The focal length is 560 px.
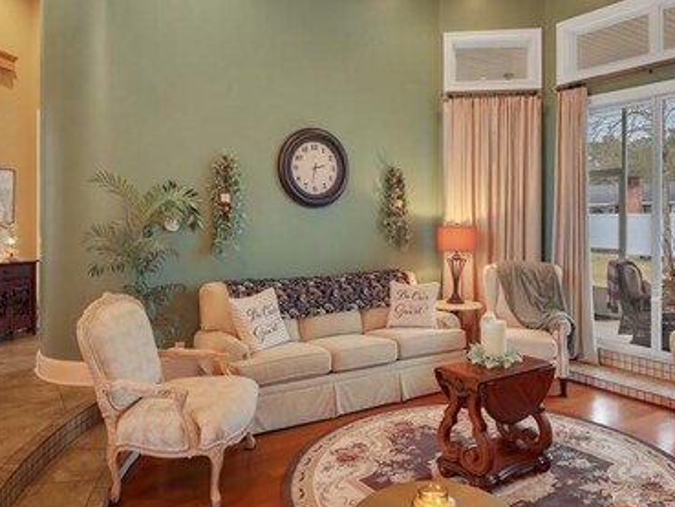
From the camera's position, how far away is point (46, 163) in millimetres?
4610

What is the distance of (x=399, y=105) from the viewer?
5.90m

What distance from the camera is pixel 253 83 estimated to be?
505 centimetres

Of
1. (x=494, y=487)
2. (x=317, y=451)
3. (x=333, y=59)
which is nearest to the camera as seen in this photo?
(x=494, y=487)

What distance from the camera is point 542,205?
5.75 m

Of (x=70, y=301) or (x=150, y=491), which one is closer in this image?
(x=150, y=491)

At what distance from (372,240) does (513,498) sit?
3132mm

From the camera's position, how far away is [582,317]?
533 centimetres

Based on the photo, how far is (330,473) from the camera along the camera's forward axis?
3.50 m

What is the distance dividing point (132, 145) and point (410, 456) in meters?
3.17

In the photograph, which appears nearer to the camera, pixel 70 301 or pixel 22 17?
pixel 70 301

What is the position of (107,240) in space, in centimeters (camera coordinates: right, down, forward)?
(-179, -11, 455)

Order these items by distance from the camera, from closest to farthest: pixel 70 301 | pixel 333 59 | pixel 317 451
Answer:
pixel 317 451 → pixel 70 301 → pixel 333 59

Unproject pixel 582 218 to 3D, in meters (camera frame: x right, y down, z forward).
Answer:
(2.44, -0.35, 5.31)

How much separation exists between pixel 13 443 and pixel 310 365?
6.15ft

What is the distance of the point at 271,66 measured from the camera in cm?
513

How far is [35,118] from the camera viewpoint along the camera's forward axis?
6.44 meters

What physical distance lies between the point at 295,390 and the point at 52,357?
75.7 inches

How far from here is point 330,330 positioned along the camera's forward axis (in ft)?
16.5

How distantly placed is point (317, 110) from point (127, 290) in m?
2.40

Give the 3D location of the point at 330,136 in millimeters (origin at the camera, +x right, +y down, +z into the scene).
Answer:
(-58, -1166, 5453)

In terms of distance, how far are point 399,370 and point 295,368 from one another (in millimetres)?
986
